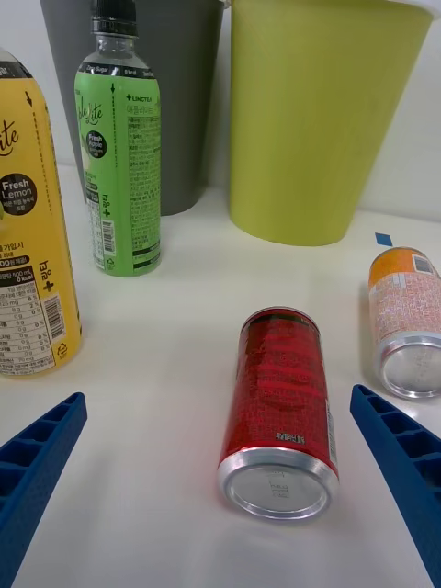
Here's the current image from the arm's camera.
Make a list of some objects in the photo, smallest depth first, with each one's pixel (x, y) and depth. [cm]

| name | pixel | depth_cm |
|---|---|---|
| red can | [277, 460] | 14.1 |
| yellow bottle | [40, 325] | 20.6 |
| green bottle | [118, 96] | 24.8 |
| orange and white can | [405, 286] | 26.5 |
| yellow-green bin | [318, 85] | 32.4 |
| gray bin | [178, 39] | 35.0 |

